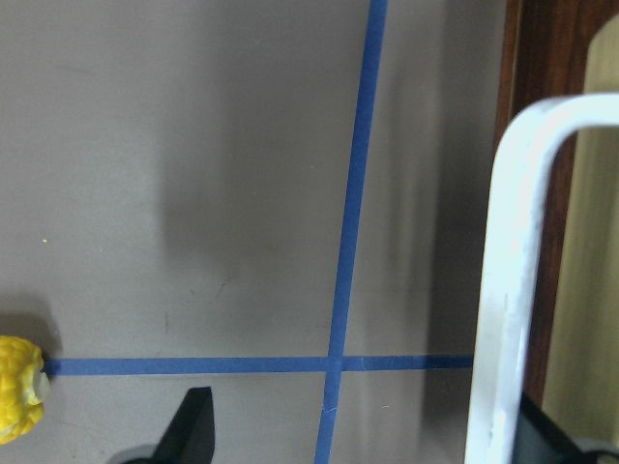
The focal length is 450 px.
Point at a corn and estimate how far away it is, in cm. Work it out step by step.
Position in the image: (24, 386)
Endpoints: (24, 339), (24, 433)
Size in pixels = 433 - 339 = 94 px
Actual size ≈ 4.3 cm
Distance from the camera = focal length * actual size / size in pixels = 450 * 4.3 / 94 = 20.6 cm
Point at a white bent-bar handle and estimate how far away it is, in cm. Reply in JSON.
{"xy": [532, 139], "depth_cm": 14.2}
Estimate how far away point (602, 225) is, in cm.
17.8
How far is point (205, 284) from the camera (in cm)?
24.8
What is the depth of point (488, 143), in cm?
26.9
